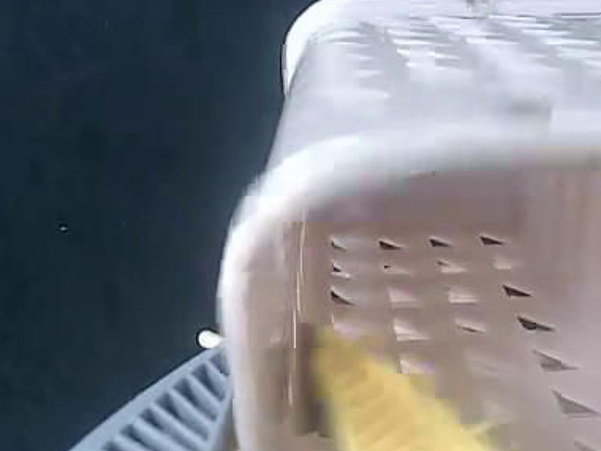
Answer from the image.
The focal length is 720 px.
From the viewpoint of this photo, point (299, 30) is 0.242 metres away.
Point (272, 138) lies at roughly 0.246 metres from the camera.
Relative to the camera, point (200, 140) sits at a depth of 0.248 metres.
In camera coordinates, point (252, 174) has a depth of 0.249 metres.
